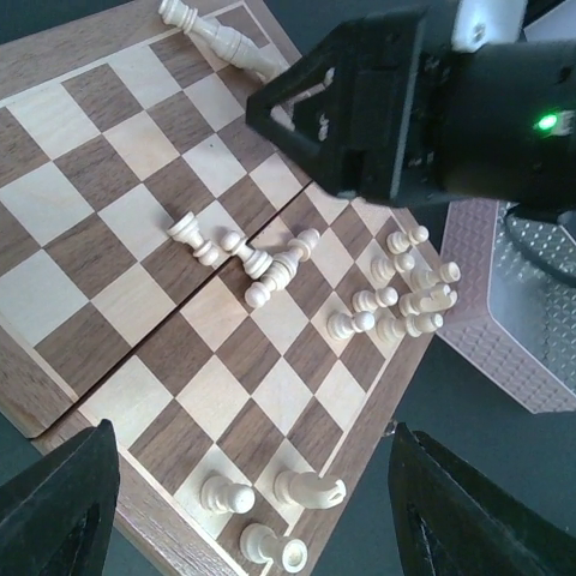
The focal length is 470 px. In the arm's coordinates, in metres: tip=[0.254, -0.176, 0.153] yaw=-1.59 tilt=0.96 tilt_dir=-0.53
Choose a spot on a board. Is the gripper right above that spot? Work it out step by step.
Board: at (246, 395)
Going straight down, the gripper lands at: (84, 454)
Gap right in the picture: about 0.076 m
Gap up in the picture: about 0.029 m
Picture right, in the arm's axes = (cos(yaw), sin(yaw)) = (cos(-1.59), sin(-1.59)) = (-0.019, -1.000)
Picture up, in the arm's axes = (-sin(yaw), cos(yaw)) = (1.000, -0.019)
Move = gap right * picture right + gap up * picture up = 0.076 * (-0.019, -1.000) + 0.029 * (1.000, -0.019) = (0.028, -0.077) m
Target = tip + move = (0.254, -0.176) + (0.028, -0.077) = (0.282, -0.253) m
Length of the move = sqrt(0.028^2 + (-0.077)^2) = 0.082 m
Lined up (within 0.02 m)? 0.082 >= 0.02, so no
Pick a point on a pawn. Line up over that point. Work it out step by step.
Pawn: at (263, 546)
Going straight down, the gripper lands at: (84, 454)
Gap right in the picture: about 0.080 m
Gap up in the picture: about -0.037 m
Picture right, in the arm's axes = (cos(yaw), sin(yaw)) = (cos(-1.59), sin(-1.59)) = (-0.019, -1.000)
Picture up, in the arm's axes = (-sin(yaw), cos(yaw)) = (1.000, -0.019)
Move = gap right * picture right + gap up * picture up = 0.080 * (-0.019, -1.000) + (-0.037) * (1.000, -0.019) = (-0.039, -0.079) m
Target = tip + move = (0.254, -0.176) + (-0.039, -0.079) = (0.215, -0.255) m
Length of the move = sqrt((-0.039)^2 + (-0.079)^2) = 0.088 m
Lined up already (within 0.02 m)? 0.088 >= 0.02, so no
